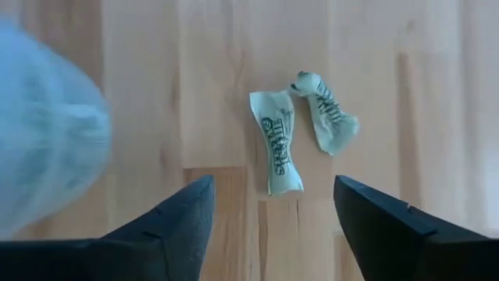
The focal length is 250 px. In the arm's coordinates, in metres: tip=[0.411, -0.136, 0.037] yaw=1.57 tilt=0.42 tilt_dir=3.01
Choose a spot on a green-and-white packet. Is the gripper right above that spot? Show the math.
Green-and-white packet: at (273, 108)
Where the gripper would land: (268, 176)
Error right in the picture ≈ 0.003 m
Error up in the picture ≈ 0.040 m
Picture right, in the arm's axes = (cos(yaw), sin(yaw)) = (cos(1.57), sin(1.57)) = (0.001, 1.000)
Picture up, in the arm's axes = (-sin(yaw), cos(yaw)) = (-1.000, 0.001)
Move = error right × picture right + error up × picture up = 0.003 × (0.001, 1.000) + 0.040 × (-1.000, 0.001) = (-0.040, 0.003) m
New position = tip + move = (0.411, -0.136) + (-0.040, 0.003) = (0.371, -0.133) m
Distance to move = √((-0.040)² + 0.003²) = 0.040 m
Lined up (within 0.02 m)? 0.040 ≥ 0.02, so no
